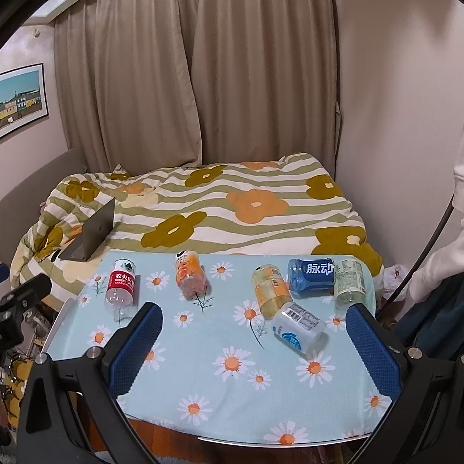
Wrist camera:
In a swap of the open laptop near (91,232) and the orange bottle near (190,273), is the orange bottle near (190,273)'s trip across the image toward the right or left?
left
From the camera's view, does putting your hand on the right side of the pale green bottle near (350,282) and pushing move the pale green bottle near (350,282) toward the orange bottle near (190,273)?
yes
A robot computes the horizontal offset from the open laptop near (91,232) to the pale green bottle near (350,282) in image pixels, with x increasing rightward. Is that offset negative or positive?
positive
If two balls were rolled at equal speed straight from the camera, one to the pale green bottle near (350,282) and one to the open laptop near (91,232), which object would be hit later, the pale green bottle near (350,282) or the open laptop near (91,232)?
the open laptop
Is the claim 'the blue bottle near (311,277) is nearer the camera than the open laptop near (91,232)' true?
yes
